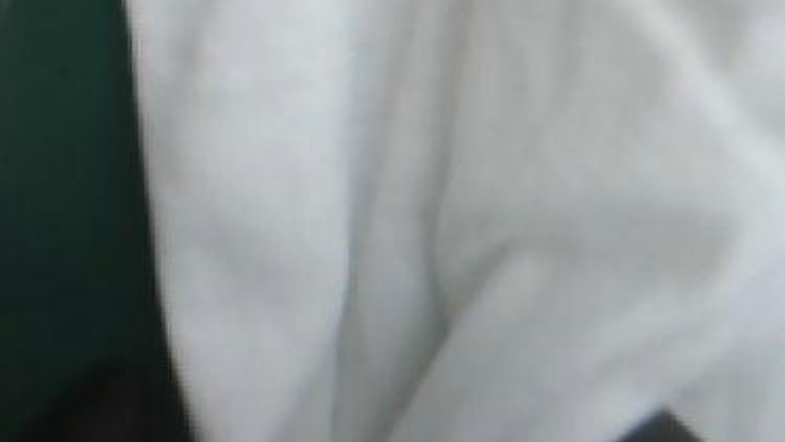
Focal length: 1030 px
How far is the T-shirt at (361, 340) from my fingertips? The fingertips are 1.1 cm from the T-shirt at (361, 340).
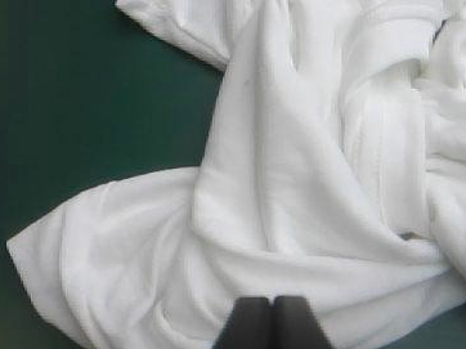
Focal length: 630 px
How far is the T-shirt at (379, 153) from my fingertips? The fingertips are 13.0 cm from the T-shirt at (379, 153).
